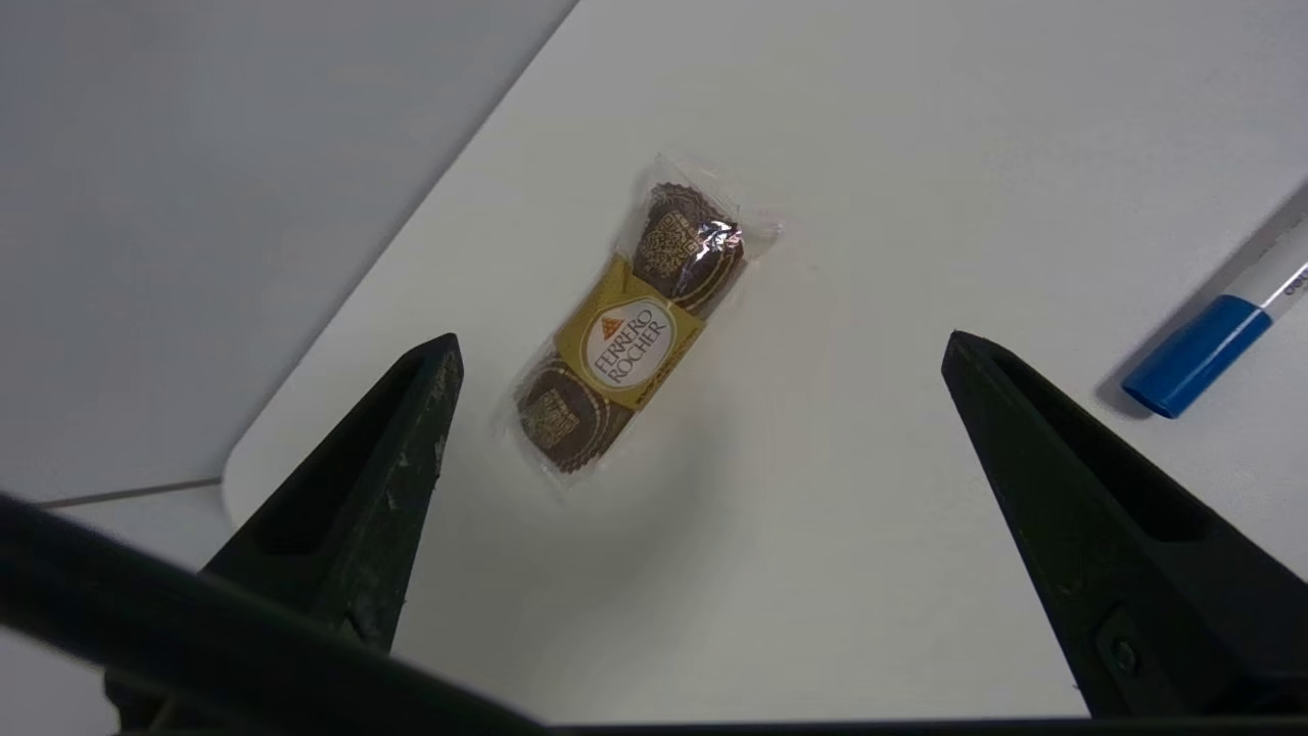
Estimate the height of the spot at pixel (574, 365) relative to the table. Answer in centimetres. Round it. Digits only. 4
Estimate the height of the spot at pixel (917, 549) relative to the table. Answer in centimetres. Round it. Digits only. 0
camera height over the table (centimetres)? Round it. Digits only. 25
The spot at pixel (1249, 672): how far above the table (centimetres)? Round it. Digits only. 18
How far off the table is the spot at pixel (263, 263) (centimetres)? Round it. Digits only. 5
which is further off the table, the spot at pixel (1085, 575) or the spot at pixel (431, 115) spot at pixel (1085, 575)
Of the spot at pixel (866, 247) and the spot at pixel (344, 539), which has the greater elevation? spot at pixel (344, 539)
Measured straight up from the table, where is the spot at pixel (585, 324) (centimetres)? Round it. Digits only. 3
